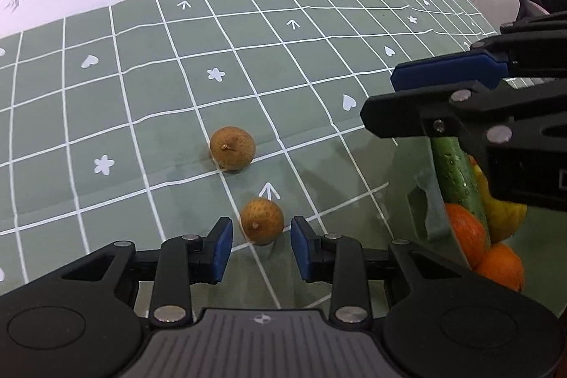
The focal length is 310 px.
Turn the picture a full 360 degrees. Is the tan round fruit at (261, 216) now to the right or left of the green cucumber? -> left
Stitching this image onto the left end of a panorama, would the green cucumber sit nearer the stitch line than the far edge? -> yes
